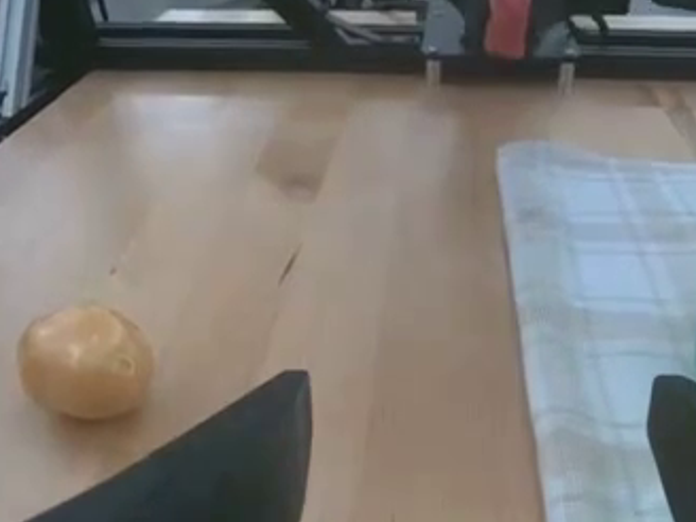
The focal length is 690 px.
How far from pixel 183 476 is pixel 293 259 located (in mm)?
288

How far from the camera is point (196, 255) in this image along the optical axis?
1.203 ft

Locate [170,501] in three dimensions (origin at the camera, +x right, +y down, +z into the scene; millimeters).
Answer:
(-17, 23, 67)

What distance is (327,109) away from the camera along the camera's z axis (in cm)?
52.5

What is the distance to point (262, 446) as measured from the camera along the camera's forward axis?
8.5 cm

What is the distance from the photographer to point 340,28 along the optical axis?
58.6 centimetres

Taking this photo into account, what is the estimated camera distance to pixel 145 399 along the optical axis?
28.1 cm

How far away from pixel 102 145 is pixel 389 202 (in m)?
0.212

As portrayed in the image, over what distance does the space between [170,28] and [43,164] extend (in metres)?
0.224

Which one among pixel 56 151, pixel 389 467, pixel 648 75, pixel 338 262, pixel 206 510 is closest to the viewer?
pixel 206 510

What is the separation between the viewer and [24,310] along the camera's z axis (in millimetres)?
334

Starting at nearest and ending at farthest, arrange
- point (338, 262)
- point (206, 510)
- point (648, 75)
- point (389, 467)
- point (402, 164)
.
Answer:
point (206, 510)
point (389, 467)
point (338, 262)
point (402, 164)
point (648, 75)

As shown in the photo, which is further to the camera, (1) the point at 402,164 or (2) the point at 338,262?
(1) the point at 402,164

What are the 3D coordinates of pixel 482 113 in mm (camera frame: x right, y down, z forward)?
(101, -109, 509)

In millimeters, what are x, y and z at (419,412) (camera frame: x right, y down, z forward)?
(28, 60, 267)

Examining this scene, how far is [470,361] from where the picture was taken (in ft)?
0.946

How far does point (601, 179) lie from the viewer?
39.9 centimetres

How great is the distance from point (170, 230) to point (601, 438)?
25.3 centimetres

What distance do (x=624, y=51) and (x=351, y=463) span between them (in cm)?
45.4

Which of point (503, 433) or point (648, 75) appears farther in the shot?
point (648, 75)

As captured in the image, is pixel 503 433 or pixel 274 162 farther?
pixel 274 162

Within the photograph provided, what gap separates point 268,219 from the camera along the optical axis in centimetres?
39.4

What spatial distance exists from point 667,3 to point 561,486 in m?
0.213
